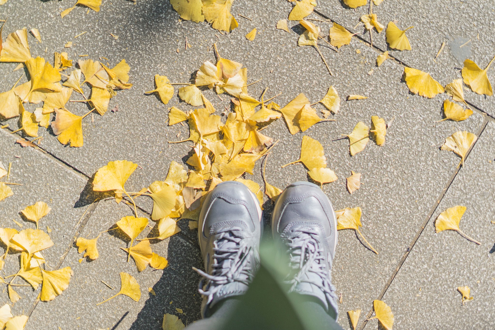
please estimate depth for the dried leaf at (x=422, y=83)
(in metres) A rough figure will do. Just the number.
0.61
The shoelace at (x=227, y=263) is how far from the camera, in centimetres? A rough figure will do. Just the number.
56
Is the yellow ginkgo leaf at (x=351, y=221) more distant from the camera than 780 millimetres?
nope
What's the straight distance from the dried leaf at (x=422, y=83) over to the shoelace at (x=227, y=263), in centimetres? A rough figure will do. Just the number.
46
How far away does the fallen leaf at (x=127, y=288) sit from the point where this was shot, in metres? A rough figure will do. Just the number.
0.60
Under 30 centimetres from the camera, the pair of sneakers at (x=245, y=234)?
nope
